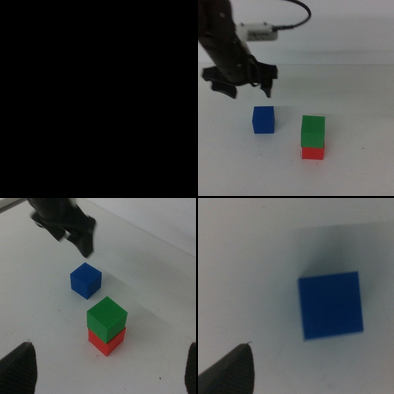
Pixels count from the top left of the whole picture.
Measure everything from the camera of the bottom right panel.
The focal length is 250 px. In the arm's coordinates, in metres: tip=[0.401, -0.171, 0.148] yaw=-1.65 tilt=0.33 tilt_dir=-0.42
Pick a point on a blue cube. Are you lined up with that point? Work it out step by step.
Blue cube: at (330, 305)
Going straight down, the gripper lands at: (315, 325)
Gap right in the image: about 0.013 m
Gap up in the image: about 0.016 m
Image right, in the arm's axes = (cos(yaw), sin(yaw)) = (cos(-1.65), sin(-1.65)) = (-0.079, -0.997)
Image up, in the arm's axes = (-sin(yaw), cos(yaw)) = (0.997, -0.079)
Move = gap right * image right + gap up * image up = 0.013 * (-0.079, -0.997) + 0.016 * (0.997, -0.079) = (0.015, -0.014) m
Goal = tip + move = (0.401, -0.171) + (0.015, -0.014) = (0.416, -0.185) m
Distance to move = sqrt(0.015^2 + (-0.014)^2) = 0.021 m
Lined up (within 0.02 m)? 0.021 >= 0.02, so no
